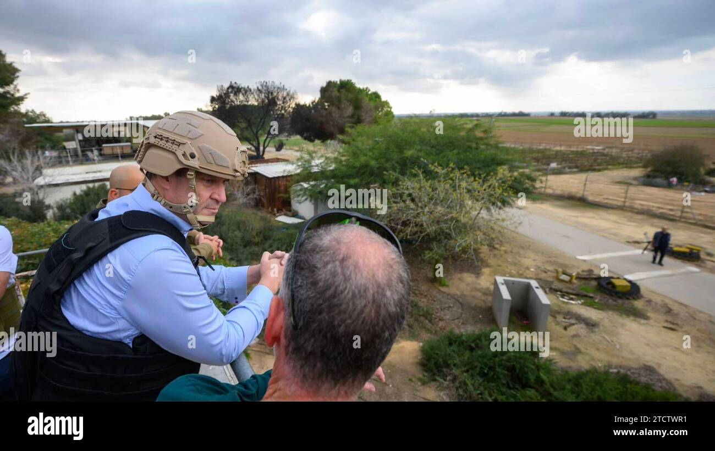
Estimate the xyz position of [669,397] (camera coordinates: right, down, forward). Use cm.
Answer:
(567, 313, 634)

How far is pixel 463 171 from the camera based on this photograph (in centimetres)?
1280

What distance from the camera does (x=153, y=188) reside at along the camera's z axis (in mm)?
1557

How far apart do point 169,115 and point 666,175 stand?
45.5 metres

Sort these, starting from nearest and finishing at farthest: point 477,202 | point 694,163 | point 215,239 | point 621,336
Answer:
point 215,239, point 621,336, point 477,202, point 694,163

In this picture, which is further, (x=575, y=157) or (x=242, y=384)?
(x=575, y=157)

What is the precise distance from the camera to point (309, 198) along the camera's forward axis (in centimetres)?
1620

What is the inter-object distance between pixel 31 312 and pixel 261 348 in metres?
6.64

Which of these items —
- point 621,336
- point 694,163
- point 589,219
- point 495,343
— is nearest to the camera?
point 495,343

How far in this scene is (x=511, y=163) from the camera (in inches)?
582

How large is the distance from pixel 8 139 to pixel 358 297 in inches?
1103

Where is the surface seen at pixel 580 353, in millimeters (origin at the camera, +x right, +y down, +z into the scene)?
(5499, 3160, 8594)

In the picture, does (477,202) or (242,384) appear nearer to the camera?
(242,384)

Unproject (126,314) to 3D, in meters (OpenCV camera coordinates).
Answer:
(-0.88, 0.34, 1.32)

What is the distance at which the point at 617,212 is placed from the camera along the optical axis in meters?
23.8

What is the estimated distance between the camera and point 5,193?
15.5 metres

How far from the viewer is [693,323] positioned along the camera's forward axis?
33.3 feet

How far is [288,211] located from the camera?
68.0 ft

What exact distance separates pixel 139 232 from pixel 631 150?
62269 millimetres

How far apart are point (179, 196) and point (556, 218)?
24.3 meters

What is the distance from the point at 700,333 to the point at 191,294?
13.4 metres

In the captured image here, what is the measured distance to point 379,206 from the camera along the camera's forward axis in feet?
41.1

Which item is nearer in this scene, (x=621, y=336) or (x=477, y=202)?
(x=621, y=336)
